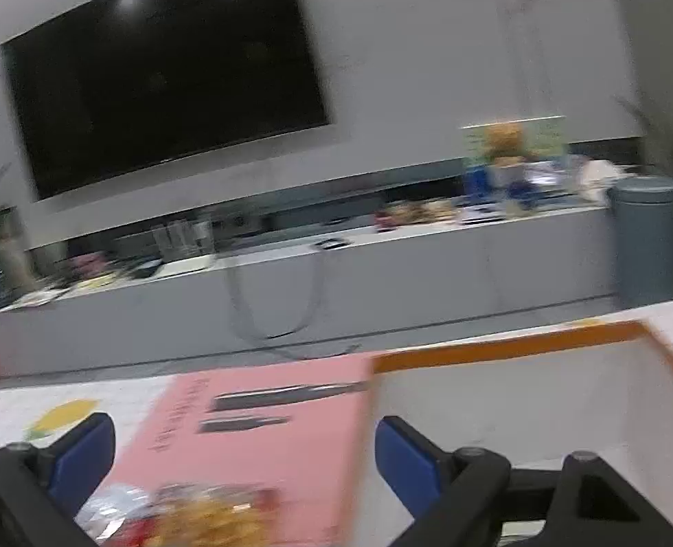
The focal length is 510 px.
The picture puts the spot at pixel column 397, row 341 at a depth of one hundred fifty-nine centimetres.
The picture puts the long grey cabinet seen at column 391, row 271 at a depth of one hundred fifty-nine centimetres.
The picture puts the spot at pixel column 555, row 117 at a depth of one hundred sixty-six centimetres.
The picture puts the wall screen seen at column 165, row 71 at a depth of one hundred sixty centimetres.
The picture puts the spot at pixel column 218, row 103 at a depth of one hundred sixty-two centimetres.
